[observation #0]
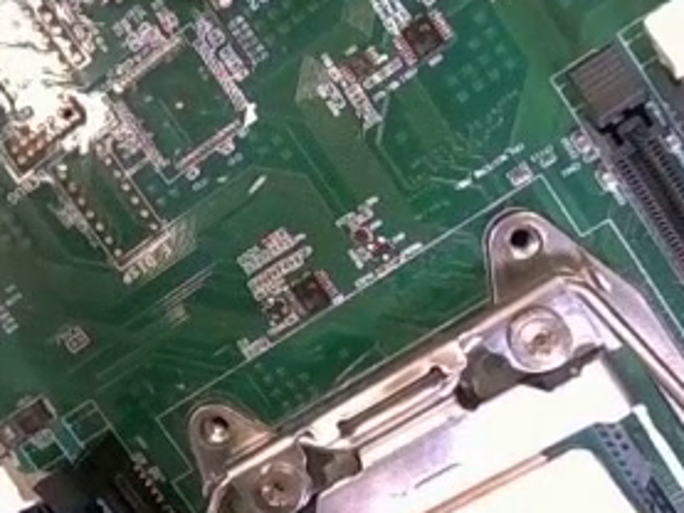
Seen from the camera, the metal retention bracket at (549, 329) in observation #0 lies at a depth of 14.7 centimeters.
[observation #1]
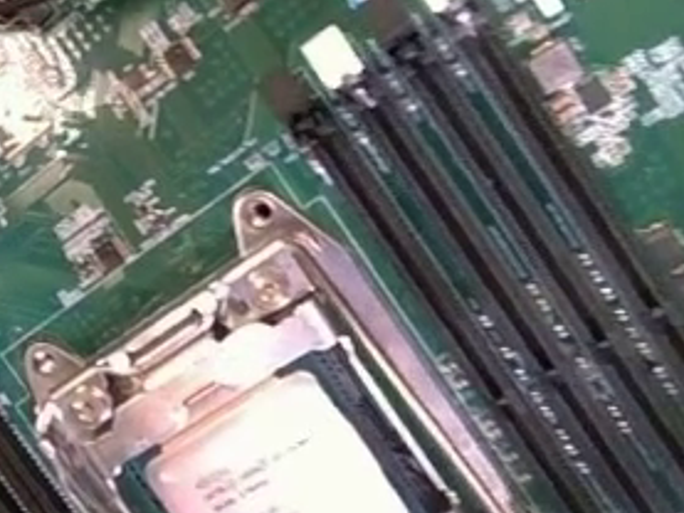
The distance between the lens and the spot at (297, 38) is 18.3 centimeters.
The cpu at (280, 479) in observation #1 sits 19.2 centimeters from the camera.
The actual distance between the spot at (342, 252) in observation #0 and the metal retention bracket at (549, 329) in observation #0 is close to 3.2 centimeters.
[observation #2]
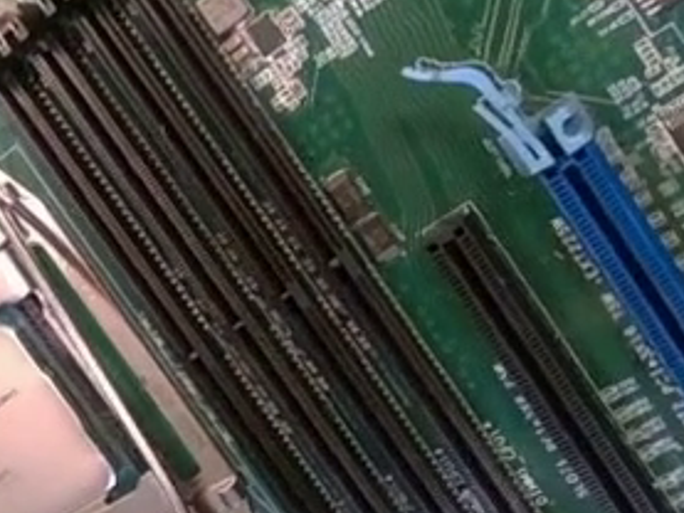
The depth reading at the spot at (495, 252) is 16.1 centimeters.
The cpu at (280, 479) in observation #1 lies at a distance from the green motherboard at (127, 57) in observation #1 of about 8.8 centimeters.
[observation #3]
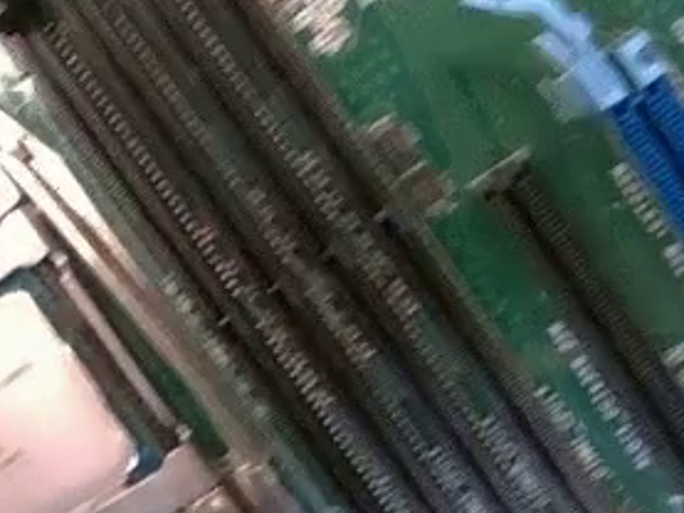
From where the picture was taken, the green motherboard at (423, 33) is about 15.7 centimeters away.
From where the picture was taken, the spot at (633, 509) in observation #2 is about 16.6 centimeters away.
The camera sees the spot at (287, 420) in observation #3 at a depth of 16.7 centimeters.
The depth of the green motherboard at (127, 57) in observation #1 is 18.7 centimeters.
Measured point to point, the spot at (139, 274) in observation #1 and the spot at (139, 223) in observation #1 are 1.1 centimeters apart.
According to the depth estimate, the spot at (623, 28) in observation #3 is 15.4 centimeters from the camera.
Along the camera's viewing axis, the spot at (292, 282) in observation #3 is 16.1 centimeters out.
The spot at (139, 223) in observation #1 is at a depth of 19.3 centimeters.
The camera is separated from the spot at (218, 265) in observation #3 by 16.4 centimeters.
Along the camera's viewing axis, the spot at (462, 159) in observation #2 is 16.6 centimeters out.
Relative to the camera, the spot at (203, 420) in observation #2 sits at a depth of 17.9 centimeters.
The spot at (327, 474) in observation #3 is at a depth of 16.7 centimeters.
